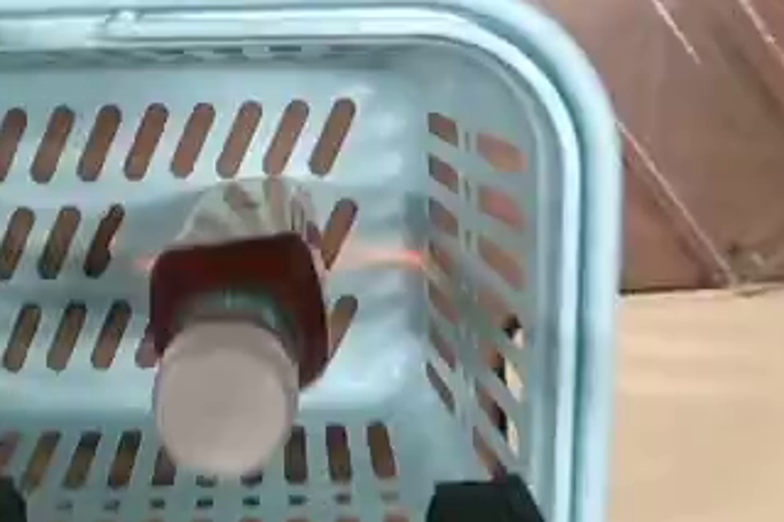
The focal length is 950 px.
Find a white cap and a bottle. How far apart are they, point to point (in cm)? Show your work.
White cap: at (224, 398), depth ≈ 25.4 cm
Bottle: at (241, 339), depth ≈ 26.4 cm
Offset in the image plane ≈ 1.5 cm
Depth offset = 26.4 - 25.4 = 1.0 cm
Straight-line distance = √(offset in the image plane² + depth offset²) = √(1.5² + 1.0²) = 1.8 cm
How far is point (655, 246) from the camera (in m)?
0.457
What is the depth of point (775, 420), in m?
0.472
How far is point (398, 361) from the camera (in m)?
0.459
